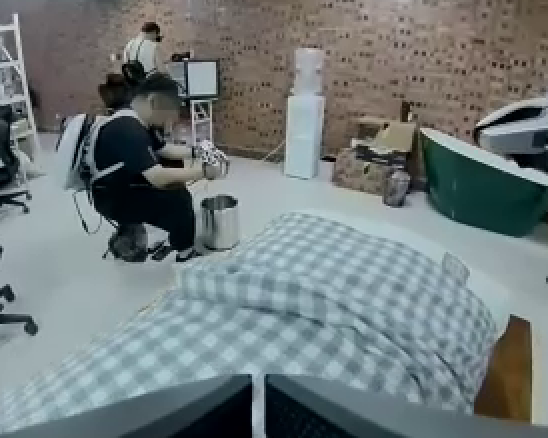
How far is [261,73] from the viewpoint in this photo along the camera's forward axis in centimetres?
320.9

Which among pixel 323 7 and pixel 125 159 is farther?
pixel 323 7

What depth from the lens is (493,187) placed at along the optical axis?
2221mm

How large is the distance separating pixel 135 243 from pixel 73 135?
0.71 meters

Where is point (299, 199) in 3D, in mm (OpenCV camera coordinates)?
(218, -176, 2644)

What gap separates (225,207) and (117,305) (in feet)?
2.94

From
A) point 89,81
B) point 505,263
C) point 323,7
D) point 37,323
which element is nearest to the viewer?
point 37,323

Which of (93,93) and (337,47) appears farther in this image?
(93,93)

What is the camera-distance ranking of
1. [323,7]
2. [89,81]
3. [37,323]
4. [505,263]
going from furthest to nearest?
[89,81] → [323,7] → [505,263] → [37,323]

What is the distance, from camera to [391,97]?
2857mm

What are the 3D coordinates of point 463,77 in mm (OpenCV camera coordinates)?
(1830, -1369, 2563)

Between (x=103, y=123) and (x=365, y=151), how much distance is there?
85.94 inches

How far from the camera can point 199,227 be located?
191.9cm

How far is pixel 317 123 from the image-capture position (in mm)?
2868

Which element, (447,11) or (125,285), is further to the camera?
(447,11)

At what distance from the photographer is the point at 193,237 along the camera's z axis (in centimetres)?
160.9

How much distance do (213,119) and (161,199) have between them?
242.3cm

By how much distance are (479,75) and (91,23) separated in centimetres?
505.4

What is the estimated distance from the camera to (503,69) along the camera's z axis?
240.2 centimetres

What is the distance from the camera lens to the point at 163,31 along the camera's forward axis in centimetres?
339.8

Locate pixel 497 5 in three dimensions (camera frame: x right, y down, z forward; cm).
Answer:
(214.0, -203.0, 220.3)

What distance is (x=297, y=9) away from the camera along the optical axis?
283.3 cm

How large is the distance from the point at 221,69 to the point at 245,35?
0.48m
